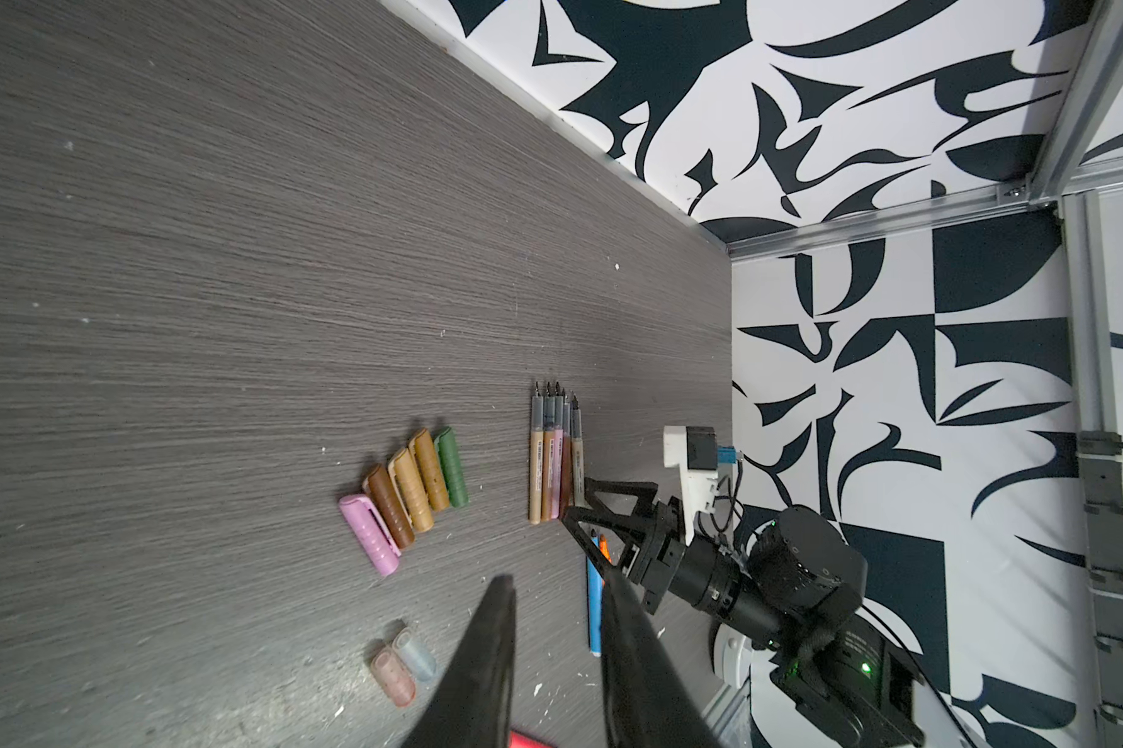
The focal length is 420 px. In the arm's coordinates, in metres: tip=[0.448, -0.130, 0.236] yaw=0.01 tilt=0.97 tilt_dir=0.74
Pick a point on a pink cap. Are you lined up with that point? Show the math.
Pink cap: at (358, 509)
Where the gripper would land if lowered straight down: (263, 489)
Error right in the image ≈ 0.050 m
Error up in the image ≈ -0.016 m
Image right, in the arm's axes = (cos(yaw), sin(yaw)) = (cos(0.01), sin(0.01)) = (1.000, 0.010)
Image up, in the arm's axes = (-sin(yaw), cos(yaw)) = (-0.010, 1.000)
Move = error right * image right + error up * image up = 0.050 * (1.000, 0.010) + (-0.016) * (-0.010, 1.000) = (0.050, -0.015) m
Target = tip + move = (0.448, -0.130) + (0.050, -0.015) = (0.498, -0.145) m
Length of the move = sqrt(0.050^2 + (-0.015)^2) = 0.052 m
Lined up (within 0.02 m)? 0.052 >= 0.02, so no
